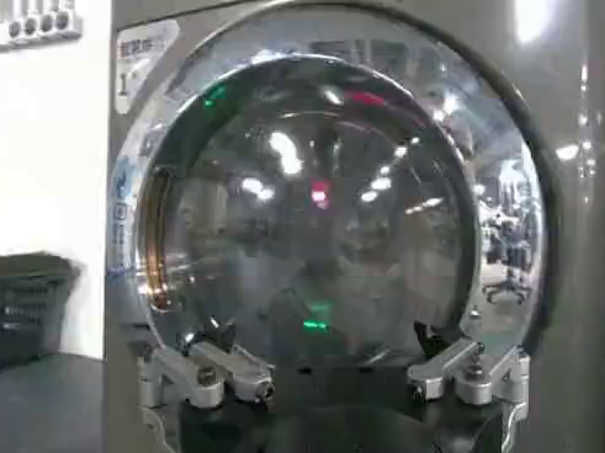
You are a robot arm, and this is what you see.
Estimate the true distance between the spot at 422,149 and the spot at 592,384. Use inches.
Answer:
11.9 inches
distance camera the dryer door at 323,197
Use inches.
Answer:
19.7 inches
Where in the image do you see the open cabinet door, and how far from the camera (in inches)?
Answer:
no open cabinet door in this image
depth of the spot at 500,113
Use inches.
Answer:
16.6 inches
